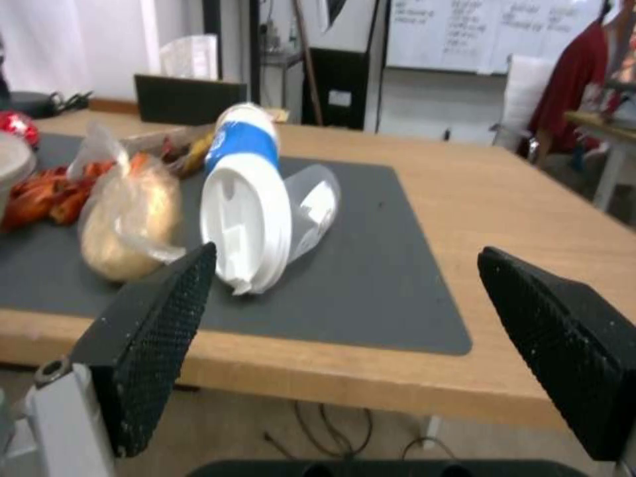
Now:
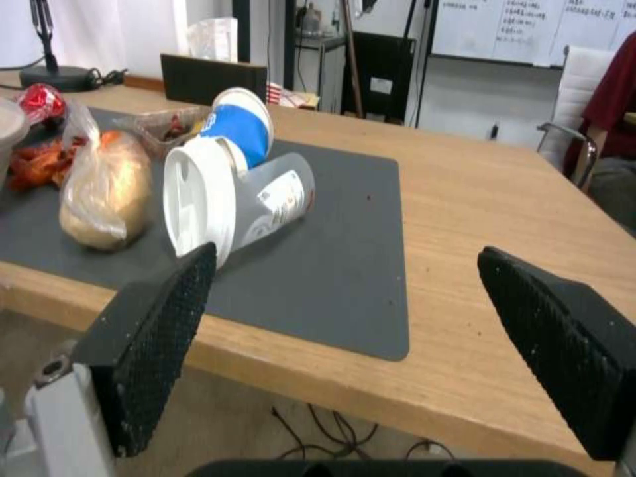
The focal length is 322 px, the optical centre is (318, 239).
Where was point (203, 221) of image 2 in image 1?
[260, 240]
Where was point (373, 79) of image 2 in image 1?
[331, 93]
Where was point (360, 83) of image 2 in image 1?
[319, 97]
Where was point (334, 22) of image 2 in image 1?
[291, 38]
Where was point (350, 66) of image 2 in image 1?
[309, 81]
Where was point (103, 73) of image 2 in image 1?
[65, 98]
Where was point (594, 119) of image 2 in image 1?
[537, 119]
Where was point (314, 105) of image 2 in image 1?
[284, 119]
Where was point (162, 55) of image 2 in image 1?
[136, 76]
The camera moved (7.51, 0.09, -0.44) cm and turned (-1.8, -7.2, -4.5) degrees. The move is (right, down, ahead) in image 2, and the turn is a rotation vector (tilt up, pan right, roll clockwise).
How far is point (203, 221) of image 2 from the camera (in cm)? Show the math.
Same point in image 1: (260, 240)
Lens distortion: small
Without the rotation = (260, 240) rotated by (1.8, 7.2, 4.5) degrees = (301, 227)
Disparity in x = 301 - 203 = 98 px
Pixels from centre = 301 - 318 = -17 px
Depth = (focal length * move right - pixels from centre * move ahead) / disparity = (322 * 7.51 - (-17) * (-0.44)) / 98 = (2418.22 - 7.48) / 98 = 2410.74 / 98 = 24.6 cm
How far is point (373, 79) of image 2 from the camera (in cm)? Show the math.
Same point in image 1: (331, 93)
Lens distortion: small, but non-square pixels can throw off triangulation
Depth ~ 267.1 cm
